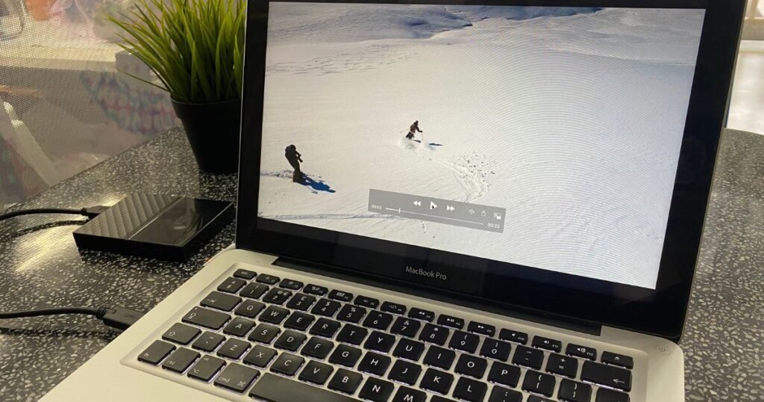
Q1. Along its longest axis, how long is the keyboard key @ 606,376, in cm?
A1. My estimate is 2.6 cm.

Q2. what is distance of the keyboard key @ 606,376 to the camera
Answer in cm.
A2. About 36.2 cm.

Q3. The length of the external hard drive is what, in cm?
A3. Approximately 11.6 cm.

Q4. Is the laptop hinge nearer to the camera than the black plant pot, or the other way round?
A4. The laptop hinge is closer.

